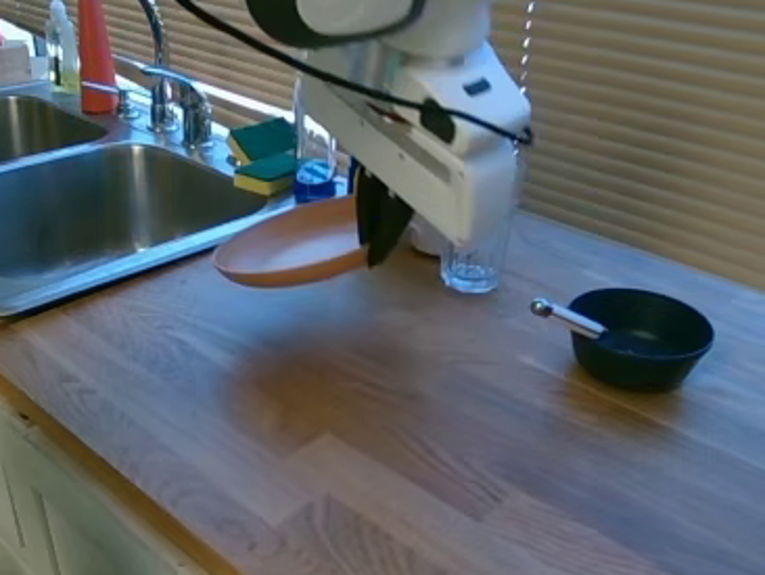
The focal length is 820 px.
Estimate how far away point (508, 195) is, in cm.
56.7
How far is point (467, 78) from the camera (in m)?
0.528
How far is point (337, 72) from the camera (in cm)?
61.3
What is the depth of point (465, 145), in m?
0.518
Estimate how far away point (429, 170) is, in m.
0.575
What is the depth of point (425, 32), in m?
0.505
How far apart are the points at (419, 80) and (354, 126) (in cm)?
10.8
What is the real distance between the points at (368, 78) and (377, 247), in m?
0.164
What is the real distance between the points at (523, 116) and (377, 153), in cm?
12.0
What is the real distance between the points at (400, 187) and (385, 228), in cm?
5.4
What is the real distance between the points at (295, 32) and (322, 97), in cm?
17.7
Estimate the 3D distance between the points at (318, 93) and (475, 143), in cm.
17.1
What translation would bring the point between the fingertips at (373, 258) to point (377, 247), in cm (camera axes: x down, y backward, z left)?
-0.5, 3.1, -0.2
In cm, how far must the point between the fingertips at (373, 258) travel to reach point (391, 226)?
5.4
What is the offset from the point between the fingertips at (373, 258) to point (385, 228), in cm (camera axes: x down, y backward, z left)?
-1.8, 5.1, -0.7
